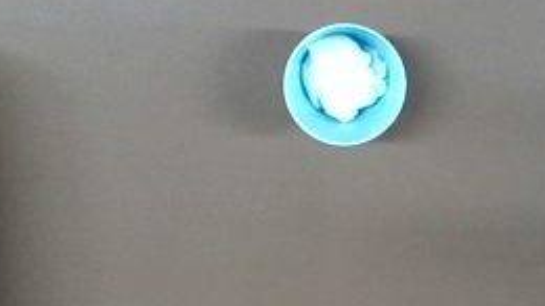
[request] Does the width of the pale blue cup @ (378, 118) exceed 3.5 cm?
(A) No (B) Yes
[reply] B
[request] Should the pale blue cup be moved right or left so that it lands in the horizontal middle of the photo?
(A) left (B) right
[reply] A
